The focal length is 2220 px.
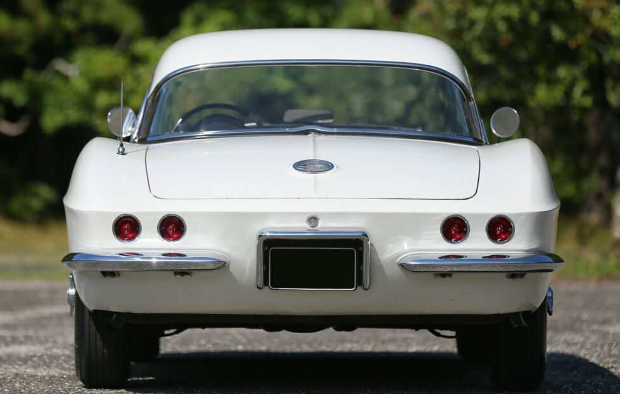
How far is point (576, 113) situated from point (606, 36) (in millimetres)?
3093

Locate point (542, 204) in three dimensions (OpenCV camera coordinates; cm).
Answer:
(98, 3, 935)

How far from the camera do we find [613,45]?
28985mm

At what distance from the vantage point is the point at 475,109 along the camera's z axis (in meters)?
11.3

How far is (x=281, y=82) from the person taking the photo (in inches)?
1723

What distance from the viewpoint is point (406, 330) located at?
17390 mm

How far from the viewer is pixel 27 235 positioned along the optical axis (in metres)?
44.2

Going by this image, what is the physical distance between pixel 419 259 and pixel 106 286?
1.33 meters

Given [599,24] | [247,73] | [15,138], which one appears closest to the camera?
[247,73]

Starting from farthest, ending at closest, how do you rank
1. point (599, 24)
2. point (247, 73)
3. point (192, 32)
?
point (192, 32), point (599, 24), point (247, 73)

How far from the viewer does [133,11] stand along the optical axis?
46129mm

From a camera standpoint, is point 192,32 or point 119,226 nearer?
point 119,226

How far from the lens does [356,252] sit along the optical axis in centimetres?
905

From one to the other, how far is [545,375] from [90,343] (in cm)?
286

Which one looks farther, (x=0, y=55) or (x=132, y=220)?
(x=0, y=55)

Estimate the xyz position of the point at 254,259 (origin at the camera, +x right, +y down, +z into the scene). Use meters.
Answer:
(-0.23, 0.25, 9.05)

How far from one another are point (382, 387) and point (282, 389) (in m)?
0.53

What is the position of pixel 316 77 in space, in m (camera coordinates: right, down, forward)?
(0.13, -2.46, 45.81)

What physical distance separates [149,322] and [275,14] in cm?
3909

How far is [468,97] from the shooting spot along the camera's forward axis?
11461 mm

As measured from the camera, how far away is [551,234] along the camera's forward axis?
374 inches

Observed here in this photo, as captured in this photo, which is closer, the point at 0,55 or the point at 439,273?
the point at 439,273

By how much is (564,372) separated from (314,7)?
3734cm
